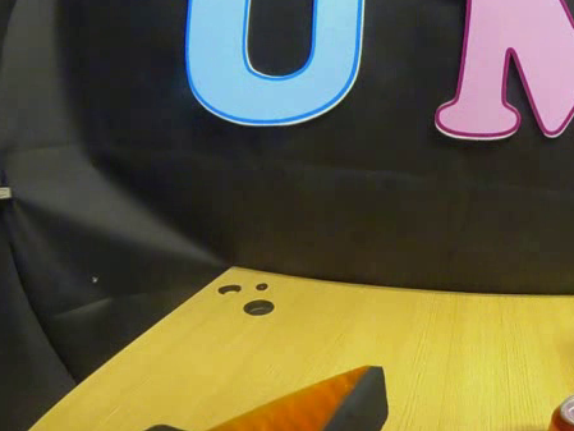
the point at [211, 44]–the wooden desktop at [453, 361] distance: 25.7 inches
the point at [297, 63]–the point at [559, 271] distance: 22.4 inches
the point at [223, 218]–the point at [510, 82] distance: 21.8 inches
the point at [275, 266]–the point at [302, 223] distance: 5.1 inches
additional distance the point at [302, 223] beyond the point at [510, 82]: 9.5 inches
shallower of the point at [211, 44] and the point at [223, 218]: The point at [211, 44]
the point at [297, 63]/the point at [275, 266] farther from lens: The point at [275, 266]
